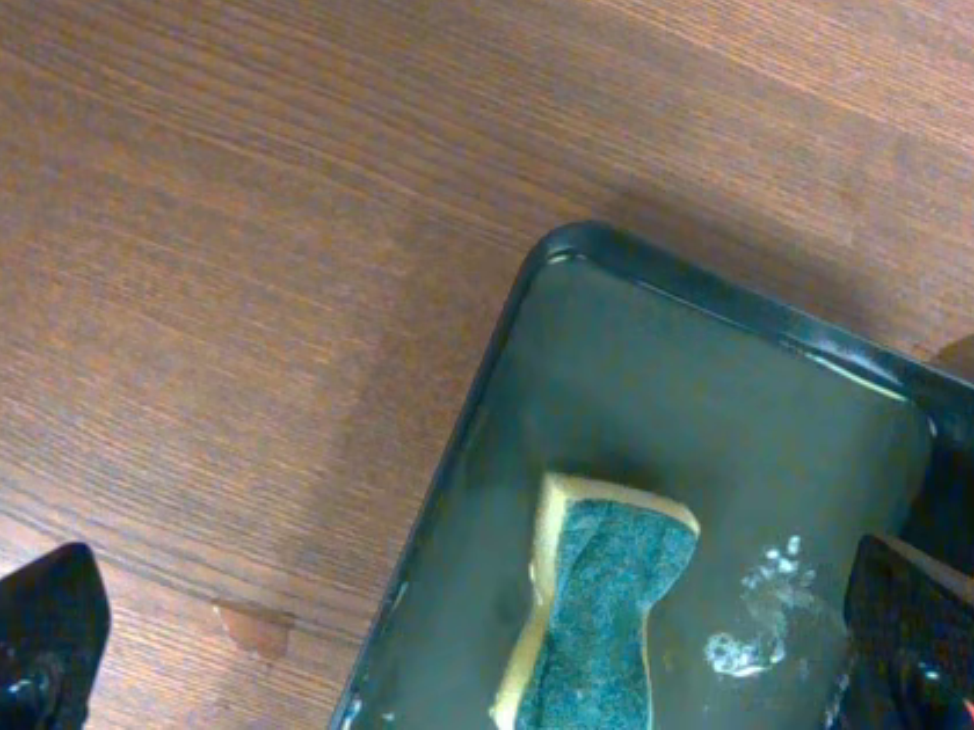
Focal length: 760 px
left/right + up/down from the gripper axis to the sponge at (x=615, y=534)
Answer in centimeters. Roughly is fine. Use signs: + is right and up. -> 5, -11
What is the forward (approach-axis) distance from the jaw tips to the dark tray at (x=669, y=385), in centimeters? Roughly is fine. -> 18
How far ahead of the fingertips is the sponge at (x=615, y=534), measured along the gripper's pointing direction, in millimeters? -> 130
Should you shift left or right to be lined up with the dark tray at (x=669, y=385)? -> right
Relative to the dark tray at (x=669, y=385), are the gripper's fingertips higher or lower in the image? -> lower
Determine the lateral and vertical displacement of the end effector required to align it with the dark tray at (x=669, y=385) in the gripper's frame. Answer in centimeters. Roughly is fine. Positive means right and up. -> 7, -8
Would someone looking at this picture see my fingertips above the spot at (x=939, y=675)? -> yes
